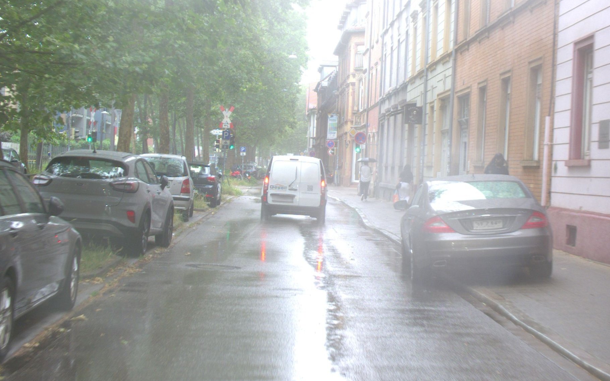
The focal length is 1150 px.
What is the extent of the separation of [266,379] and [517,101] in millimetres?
18404

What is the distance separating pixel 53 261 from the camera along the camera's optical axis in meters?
7.55

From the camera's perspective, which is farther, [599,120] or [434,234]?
[599,120]

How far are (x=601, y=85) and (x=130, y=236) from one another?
8148 millimetres

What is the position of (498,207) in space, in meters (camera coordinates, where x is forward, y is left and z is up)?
(14.35, -2.41, -0.21)

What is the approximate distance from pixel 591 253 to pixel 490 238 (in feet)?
14.0

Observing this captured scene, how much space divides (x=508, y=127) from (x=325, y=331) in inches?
627

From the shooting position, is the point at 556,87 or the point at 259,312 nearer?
the point at 259,312

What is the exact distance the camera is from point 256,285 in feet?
47.2

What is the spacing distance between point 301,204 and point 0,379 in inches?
896

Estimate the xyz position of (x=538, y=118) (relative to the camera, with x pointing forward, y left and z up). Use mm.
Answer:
(22658, -4609, 1404)

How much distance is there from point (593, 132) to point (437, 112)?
19.1 metres

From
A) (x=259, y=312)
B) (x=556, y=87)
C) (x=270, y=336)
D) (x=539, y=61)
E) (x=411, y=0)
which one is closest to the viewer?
(x=270, y=336)

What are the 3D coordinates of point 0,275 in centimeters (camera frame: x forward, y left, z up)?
(759, 201, -56)

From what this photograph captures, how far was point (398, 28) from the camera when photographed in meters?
53.9

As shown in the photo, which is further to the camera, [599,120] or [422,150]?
[422,150]

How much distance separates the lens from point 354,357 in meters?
9.26

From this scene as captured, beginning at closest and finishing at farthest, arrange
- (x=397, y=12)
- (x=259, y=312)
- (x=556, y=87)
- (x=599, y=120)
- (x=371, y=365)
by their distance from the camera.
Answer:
(x=371, y=365) < (x=259, y=312) < (x=599, y=120) < (x=556, y=87) < (x=397, y=12)

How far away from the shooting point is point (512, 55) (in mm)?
25588

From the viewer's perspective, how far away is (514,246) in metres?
14.2

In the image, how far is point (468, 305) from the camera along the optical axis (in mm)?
13950

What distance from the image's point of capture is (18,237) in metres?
8.23

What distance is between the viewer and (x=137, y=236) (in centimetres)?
1657
